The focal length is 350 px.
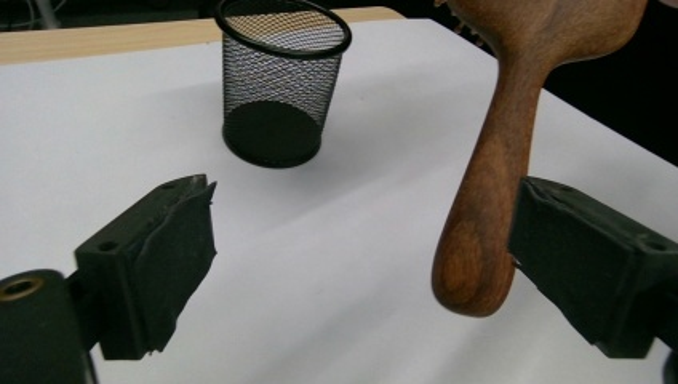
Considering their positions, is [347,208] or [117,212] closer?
[117,212]

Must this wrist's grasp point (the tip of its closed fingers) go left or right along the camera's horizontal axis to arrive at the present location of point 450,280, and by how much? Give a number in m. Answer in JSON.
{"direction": "right", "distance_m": 0.031}

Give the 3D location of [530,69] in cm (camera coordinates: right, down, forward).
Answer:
(7.3, -4.7, 13.3)

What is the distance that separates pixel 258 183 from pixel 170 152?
7.0 centimetres

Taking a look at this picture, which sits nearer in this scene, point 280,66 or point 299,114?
point 280,66

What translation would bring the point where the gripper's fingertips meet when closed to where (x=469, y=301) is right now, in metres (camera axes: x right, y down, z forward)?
(0.038, 0.038, 0.014)

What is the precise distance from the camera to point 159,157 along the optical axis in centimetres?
25.3

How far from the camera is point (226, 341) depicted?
0.595ft

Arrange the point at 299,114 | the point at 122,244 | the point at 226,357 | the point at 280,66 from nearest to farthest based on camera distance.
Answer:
1. the point at 122,244
2. the point at 226,357
3. the point at 280,66
4. the point at 299,114

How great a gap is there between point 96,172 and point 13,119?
0.080 m

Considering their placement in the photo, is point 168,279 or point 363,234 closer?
point 168,279

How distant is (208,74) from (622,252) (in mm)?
350

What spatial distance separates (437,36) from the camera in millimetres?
541

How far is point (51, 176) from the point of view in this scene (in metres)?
0.222

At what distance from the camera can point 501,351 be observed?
8.41 inches

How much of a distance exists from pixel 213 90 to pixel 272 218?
0.156 meters

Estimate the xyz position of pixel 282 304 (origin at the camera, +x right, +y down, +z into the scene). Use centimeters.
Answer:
(-3.3, 6.5, 20.2)

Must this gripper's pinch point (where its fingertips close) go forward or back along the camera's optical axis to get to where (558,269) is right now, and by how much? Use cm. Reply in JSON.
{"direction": "back", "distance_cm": 3.2}

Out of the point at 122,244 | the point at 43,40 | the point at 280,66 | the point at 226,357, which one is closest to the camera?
the point at 122,244

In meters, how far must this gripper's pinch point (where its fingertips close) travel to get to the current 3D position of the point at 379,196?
0.169

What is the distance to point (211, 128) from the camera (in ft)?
0.942

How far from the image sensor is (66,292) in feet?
0.185

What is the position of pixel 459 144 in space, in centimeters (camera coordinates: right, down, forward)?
(12.3, -4.8, 35.4)

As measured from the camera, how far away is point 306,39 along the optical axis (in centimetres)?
26.6

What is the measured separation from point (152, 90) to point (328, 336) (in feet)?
0.840

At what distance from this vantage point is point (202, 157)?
0.863ft

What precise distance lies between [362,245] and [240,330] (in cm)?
9.6
